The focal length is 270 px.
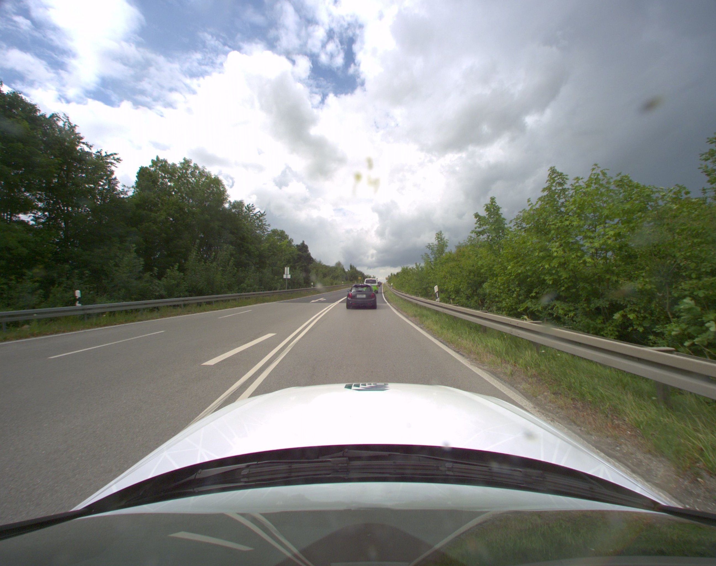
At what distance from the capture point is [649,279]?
466cm

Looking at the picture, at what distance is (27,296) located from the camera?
10247 mm

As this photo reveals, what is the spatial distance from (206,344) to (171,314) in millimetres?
7820

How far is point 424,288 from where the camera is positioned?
1812 cm

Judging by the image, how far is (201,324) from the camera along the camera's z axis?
33.2 feet

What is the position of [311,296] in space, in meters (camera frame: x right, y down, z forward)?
(-5.24, 1.49, 27.16)

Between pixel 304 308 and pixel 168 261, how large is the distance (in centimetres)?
1186

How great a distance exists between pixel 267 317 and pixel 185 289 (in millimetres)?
6925

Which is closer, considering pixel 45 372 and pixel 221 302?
pixel 45 372

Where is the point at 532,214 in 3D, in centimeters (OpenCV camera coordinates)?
(392, -152, 621)

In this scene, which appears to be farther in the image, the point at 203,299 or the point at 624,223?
the point at 203,299

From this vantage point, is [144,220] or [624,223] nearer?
[624,223]

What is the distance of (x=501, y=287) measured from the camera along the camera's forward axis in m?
9.12

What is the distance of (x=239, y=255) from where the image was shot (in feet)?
98.2

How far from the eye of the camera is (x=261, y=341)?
7.03 m

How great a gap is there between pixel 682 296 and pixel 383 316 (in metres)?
8.86

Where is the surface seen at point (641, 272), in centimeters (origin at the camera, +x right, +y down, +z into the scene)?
(515, -17, 496)

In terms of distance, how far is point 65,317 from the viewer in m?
11.0

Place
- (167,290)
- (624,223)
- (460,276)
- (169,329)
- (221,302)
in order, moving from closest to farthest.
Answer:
(624,223)
(169,329)
(460,276)
(167,290)
(221,302)

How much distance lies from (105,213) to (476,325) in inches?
856

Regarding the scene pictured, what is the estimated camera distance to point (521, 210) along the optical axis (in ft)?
20.7

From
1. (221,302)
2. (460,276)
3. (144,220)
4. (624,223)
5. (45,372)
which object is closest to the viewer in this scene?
(45,372)

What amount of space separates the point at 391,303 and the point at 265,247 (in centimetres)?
2151
